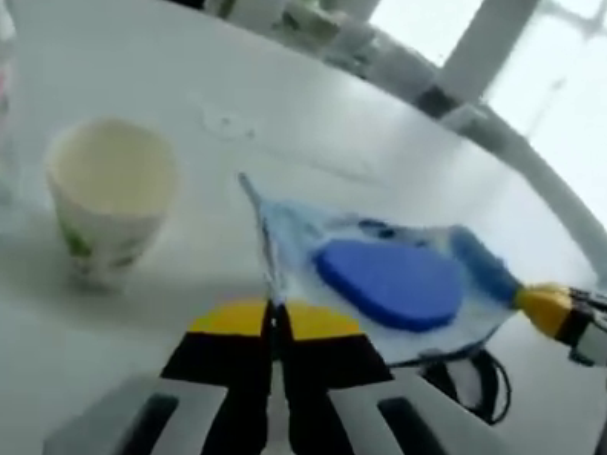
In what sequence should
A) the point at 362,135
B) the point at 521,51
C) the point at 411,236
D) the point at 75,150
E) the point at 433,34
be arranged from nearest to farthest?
the point at 75,150
the point at 411,236
the point at 362,135
the point at 521,51
the point at 433,34

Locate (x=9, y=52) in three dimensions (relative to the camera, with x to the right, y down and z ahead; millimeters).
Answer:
(-140, -75, 90)

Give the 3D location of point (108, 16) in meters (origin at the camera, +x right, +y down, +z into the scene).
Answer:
(-0.355, -0.370, 0.418)

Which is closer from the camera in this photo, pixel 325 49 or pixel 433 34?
pixel 325 49

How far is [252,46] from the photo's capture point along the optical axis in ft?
2.170

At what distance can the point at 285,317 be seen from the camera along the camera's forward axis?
104 mm

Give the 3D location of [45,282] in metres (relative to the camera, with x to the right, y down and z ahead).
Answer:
(-0.147, 0.041, 0.145)

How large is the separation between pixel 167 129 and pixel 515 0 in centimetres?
319.1

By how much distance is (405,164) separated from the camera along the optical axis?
1.937 feet

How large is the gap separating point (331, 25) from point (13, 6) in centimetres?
276.3

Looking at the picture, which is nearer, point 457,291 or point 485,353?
point 457,291

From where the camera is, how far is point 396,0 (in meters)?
3.294

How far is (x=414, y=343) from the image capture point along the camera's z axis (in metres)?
0.159

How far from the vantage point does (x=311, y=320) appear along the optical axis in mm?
100

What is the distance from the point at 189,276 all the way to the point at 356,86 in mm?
838

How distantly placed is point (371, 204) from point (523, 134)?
2408mm

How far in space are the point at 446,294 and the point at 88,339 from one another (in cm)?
20.8

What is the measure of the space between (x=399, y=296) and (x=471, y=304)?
0.067 metres

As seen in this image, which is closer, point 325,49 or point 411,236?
point 411,236

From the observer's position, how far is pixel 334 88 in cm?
73.6

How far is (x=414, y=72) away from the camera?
228.9 cm

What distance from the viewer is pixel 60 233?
169mm

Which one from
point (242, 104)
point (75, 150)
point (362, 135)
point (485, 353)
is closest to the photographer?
point (75, 150)
